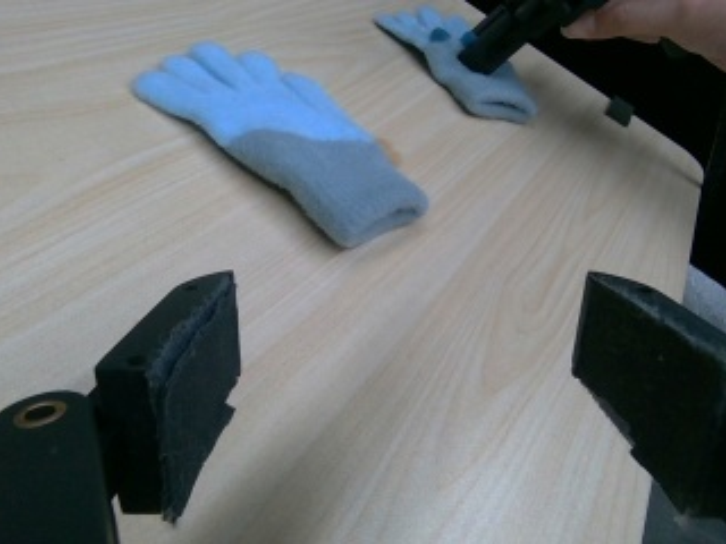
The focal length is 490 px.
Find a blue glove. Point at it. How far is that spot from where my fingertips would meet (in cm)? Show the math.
Where the fingertips would meet: pixel (407, 304), depth: about 11.4 cm
Blue glove: pixel (271, 116), depth: about 21.6 cm
Forward = object depth - fingertip depth = 21.6 - 11.4 = 10.2 cm
Right of the fingertips: about -5.1 cm
Down from the fingertips: about -7.6 cm
Straight-line distance = sqrt(forward^2 + right^2 + down^2) = sqrt(10.2^2 + (-5.1)^2 + (-7.6)^2) = 13.7 cm
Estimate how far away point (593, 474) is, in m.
0.17
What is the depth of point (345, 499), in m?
0.14
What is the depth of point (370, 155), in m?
0.22
